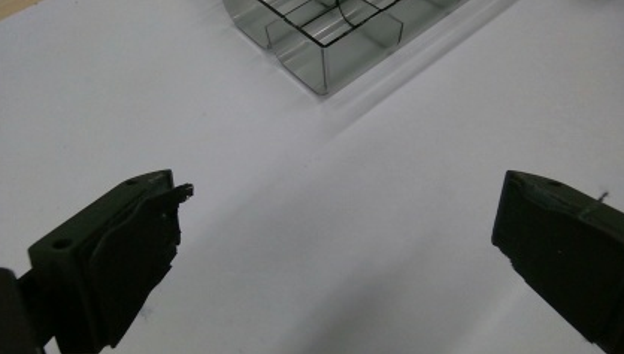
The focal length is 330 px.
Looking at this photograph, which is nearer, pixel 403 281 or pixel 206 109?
pixel 403 281

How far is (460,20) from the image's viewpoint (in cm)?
23.1

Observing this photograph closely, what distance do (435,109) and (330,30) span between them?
9.7 cm

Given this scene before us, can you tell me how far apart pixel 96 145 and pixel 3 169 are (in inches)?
2.37

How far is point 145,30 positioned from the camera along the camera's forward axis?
261 mm

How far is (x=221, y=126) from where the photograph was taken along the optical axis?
206mm

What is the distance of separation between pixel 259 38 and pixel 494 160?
0.587 feet

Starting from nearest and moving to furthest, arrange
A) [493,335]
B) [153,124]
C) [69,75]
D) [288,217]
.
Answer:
[493,335] → [288,217] → [153,124] → [69,75]

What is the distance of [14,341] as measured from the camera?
0.156 ft

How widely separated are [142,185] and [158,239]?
0.014 meters

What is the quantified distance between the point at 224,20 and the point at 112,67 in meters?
0.093

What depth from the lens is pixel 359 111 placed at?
20.1 centimetres

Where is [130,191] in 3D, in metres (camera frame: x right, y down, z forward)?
(-0.043, 0.004, 0.076)

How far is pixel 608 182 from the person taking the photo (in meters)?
0.164

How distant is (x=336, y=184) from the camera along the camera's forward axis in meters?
0.179

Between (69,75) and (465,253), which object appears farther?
(69,75)

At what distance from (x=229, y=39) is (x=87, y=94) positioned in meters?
0.110

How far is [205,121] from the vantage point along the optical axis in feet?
0.688

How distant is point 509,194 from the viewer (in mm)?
85

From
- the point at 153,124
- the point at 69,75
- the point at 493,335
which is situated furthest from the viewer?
the point at 69,75

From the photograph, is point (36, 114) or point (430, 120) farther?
point (36, 114)

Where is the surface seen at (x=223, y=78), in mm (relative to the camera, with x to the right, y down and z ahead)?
(-62, -69, 227)

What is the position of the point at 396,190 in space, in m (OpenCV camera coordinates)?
(0.045, 0.007, 0.174)
